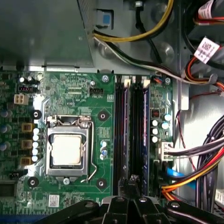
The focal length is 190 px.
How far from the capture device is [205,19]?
163 mm

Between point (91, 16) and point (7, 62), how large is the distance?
111 millimetres

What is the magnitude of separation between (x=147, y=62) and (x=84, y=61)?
0.073 m

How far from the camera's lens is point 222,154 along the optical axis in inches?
6.23

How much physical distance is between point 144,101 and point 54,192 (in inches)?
5.53

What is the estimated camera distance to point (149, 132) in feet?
0.640

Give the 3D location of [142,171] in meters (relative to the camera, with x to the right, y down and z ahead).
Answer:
(0.032, 0.063, 0.194)

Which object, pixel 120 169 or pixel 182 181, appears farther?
pixel 120 169

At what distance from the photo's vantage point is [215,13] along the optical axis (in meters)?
0.169

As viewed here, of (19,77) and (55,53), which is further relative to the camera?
(19,77)

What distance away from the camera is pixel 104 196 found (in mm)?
205

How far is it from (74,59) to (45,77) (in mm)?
43

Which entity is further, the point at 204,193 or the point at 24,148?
the point at 24,148

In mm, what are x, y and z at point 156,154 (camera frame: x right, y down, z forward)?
(49, 47, 203)

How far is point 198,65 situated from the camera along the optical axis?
0.589 ft

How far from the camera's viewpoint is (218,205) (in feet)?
0.573

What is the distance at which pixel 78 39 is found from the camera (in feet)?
0.495
